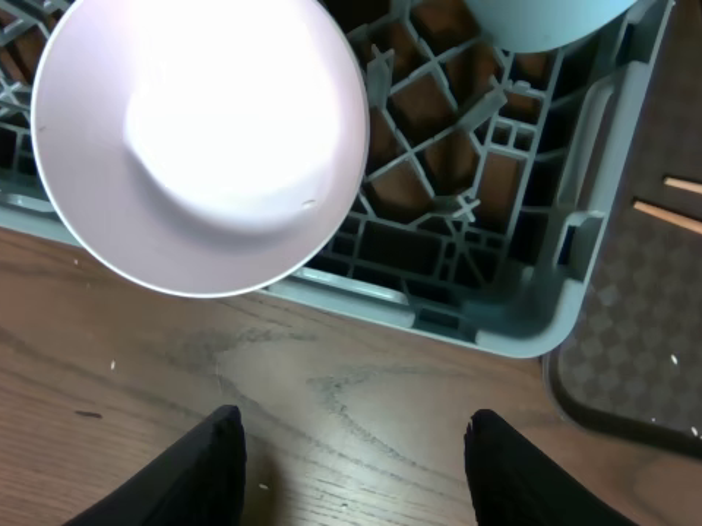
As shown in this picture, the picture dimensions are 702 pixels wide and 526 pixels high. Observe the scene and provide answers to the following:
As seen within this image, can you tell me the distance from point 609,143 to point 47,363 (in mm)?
361

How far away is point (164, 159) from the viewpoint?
199 millimetres

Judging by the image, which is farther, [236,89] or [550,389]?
[550,389]

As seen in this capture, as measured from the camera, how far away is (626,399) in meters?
0.307

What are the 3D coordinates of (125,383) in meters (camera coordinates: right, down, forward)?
(-0.154, 0.082, 0.324)

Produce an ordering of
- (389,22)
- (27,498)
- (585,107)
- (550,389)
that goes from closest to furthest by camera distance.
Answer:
(585,107) → (389,22) → (550,389) → (27,498)

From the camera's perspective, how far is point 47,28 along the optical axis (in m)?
0.281

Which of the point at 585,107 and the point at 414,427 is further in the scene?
the point at 414,427

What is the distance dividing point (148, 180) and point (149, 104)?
3.1 centimetres

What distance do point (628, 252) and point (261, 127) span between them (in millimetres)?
240

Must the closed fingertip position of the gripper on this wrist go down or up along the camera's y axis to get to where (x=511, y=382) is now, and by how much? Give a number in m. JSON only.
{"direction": "down", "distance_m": 0.045}

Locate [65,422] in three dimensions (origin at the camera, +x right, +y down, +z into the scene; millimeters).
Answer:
(-199, 111, 329)

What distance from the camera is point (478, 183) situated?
0.286 m

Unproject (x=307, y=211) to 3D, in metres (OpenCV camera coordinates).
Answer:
(-0.017, -0.020, 0.188)

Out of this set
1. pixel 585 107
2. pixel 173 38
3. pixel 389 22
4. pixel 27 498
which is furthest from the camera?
pixel 27 498

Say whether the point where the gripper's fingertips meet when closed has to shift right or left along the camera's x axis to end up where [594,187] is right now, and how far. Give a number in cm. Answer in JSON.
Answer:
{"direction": "right", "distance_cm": 10.4}

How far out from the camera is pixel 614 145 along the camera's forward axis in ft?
0.646

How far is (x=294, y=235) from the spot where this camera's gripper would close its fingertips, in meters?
0.102

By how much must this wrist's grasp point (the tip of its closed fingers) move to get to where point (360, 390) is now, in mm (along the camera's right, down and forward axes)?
(6, 52, 223)

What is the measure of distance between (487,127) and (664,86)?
4.46 inches

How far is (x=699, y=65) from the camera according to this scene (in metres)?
0.282

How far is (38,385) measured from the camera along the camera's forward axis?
327 mm

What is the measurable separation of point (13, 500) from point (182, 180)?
0.982 ft

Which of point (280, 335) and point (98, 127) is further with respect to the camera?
point (280, 335)

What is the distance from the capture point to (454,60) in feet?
0.916

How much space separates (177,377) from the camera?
32.2cm

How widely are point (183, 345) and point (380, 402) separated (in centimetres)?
13.8
